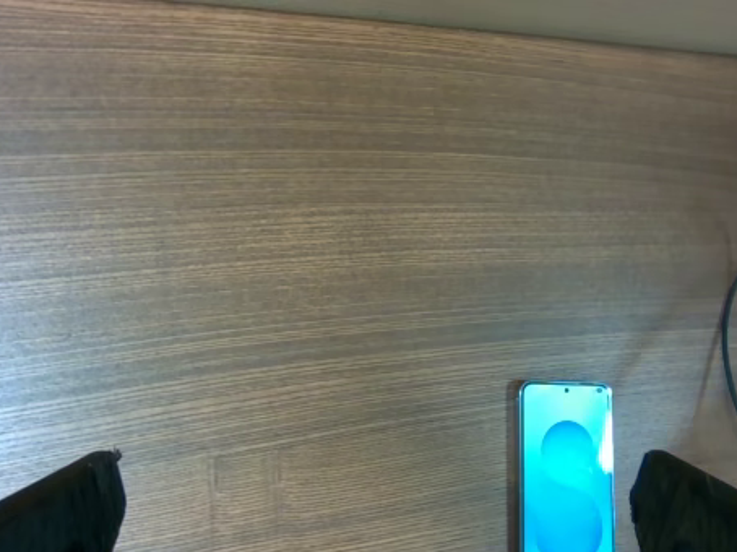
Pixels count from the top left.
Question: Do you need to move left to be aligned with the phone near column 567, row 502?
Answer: Nope.

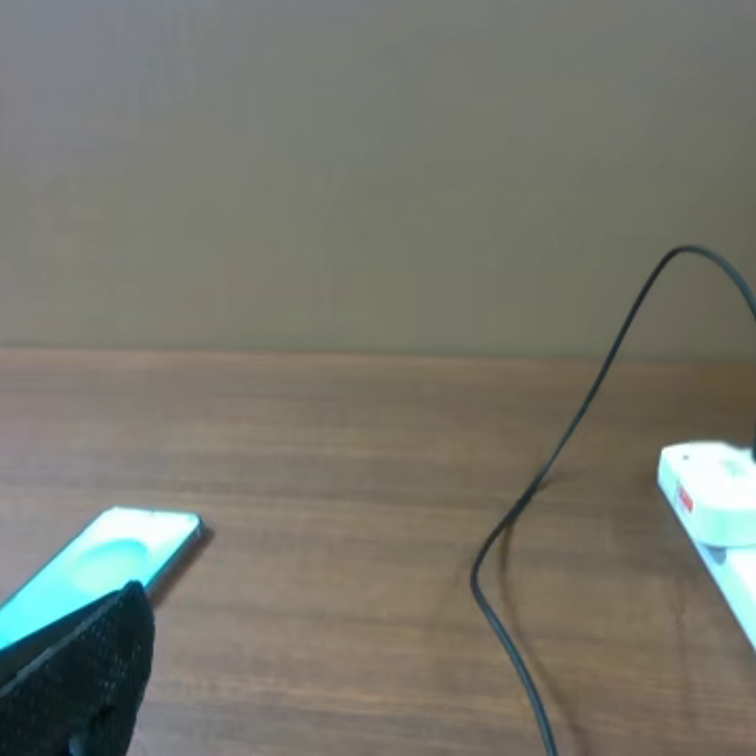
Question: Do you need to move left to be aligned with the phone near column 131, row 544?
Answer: Yep.

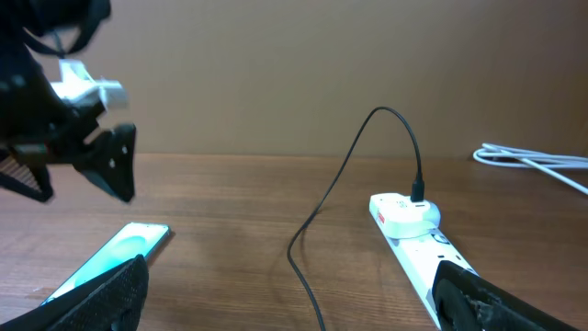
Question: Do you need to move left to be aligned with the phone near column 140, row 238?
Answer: Yep.

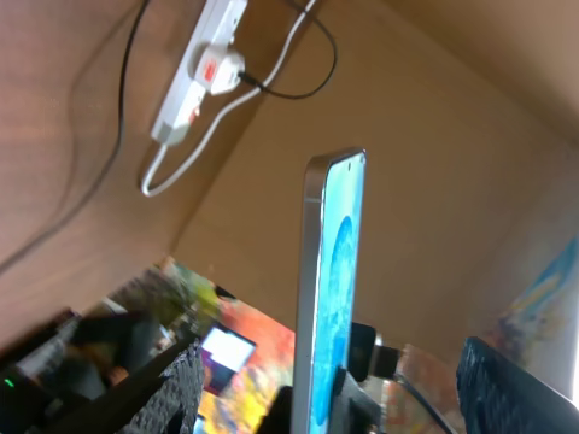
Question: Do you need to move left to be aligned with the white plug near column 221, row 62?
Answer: Yep.

